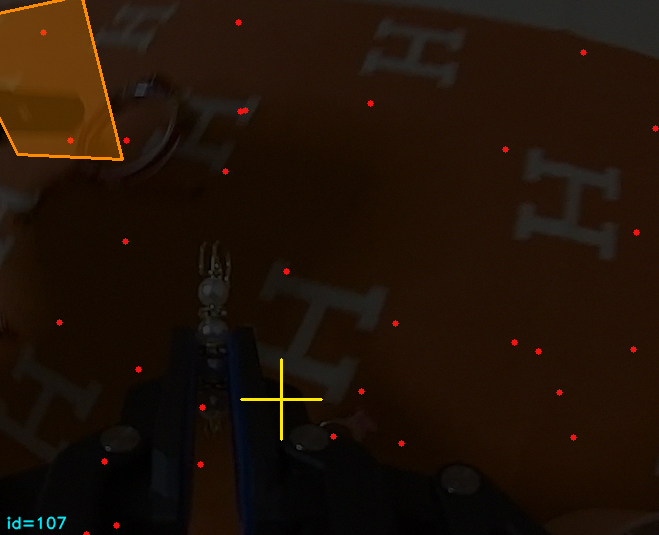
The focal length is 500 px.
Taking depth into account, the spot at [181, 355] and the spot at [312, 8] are 220 mm apart.
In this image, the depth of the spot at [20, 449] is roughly 166 mm.
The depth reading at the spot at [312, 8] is 250 mm.
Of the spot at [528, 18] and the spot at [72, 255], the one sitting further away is the spot at [528, 18].
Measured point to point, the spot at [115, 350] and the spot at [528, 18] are 265 mm apart.
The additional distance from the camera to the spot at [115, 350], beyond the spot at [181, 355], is 77 mm.
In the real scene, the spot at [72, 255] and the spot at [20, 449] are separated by 92 mm, point to point.
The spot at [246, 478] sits 78 mm from the camera.
